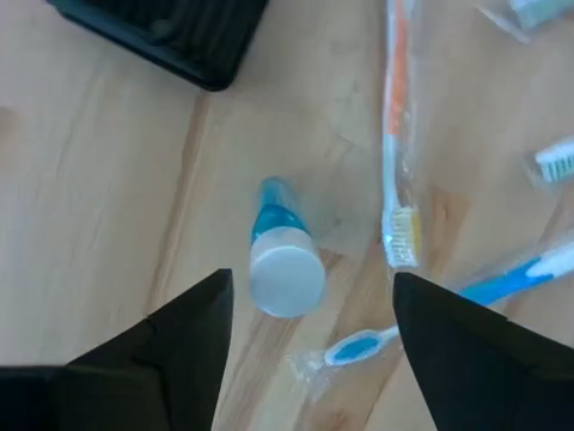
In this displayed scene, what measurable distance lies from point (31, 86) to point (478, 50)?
0.668 feet

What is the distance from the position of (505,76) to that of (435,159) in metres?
0.049

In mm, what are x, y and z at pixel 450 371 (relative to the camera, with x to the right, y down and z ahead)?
(33, 32, 78)

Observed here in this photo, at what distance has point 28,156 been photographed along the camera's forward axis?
0.582 feet

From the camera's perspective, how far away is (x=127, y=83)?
0.570ft

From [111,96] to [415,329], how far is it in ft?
0.525

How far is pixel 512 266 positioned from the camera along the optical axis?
0.656ft

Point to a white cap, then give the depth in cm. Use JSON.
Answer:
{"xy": [279, 249], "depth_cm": 10.2}

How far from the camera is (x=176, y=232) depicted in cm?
18.9

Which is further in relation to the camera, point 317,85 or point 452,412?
point 317,85

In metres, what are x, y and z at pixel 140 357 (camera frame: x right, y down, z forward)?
(-0.023, 0.022, 0.060)

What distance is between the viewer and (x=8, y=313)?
19.3 cm

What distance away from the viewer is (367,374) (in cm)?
21.4

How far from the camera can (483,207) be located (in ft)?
0.633

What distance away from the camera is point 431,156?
18.6 centimetres

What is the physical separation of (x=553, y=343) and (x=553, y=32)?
0.561 feet

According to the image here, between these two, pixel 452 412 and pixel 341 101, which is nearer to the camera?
pixel 452 412
